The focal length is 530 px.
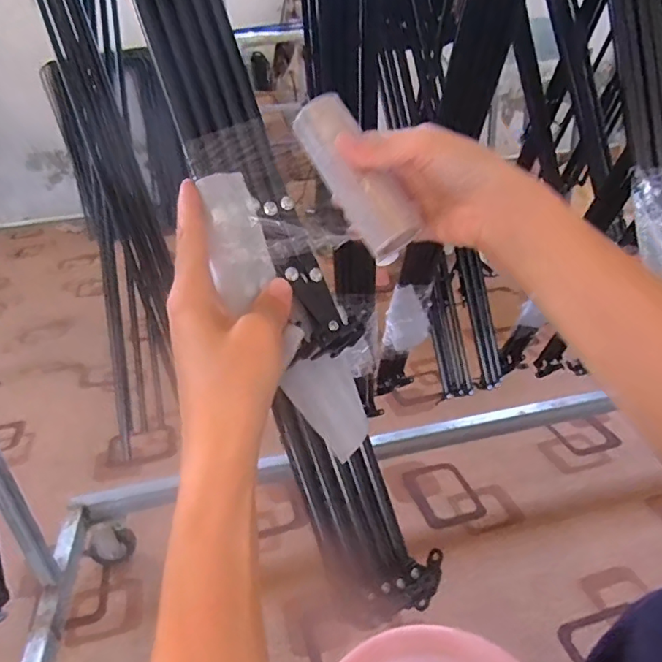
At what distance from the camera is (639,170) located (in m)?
0.41

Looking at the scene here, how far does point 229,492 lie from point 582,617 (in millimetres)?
995

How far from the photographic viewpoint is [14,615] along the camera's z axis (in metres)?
1.02

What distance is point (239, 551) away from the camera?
232 mm

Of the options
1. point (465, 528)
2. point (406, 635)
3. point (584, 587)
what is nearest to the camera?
point (406, 635)

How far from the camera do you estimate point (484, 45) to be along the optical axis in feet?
1.40

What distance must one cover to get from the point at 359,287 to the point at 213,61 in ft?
1.15

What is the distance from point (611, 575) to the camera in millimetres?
1019

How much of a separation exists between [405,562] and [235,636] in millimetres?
125

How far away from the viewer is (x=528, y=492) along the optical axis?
1235mm

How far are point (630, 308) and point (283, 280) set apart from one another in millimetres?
188

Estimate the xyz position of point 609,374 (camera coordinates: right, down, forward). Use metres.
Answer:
(0.154, 0.024, 0.292)

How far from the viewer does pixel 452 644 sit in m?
0.81

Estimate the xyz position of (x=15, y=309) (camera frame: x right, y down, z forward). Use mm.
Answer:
(-1300, -89, 2172)

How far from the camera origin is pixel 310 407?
0.969ft

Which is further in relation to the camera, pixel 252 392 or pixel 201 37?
pixel 201 37

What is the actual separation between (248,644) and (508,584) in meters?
0.91

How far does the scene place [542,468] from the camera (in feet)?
4.18

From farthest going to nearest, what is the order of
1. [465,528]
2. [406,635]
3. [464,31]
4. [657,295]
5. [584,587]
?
[465,528]
[584,587]
[406,635]
[464,31]
[657,295]

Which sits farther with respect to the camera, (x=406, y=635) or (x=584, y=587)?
(x=584, y=587)

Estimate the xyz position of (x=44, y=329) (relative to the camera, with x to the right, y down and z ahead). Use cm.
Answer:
(-119.3, -0.5, 219.2)

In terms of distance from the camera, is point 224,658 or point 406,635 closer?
point 224,658

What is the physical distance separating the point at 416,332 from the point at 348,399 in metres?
0.46
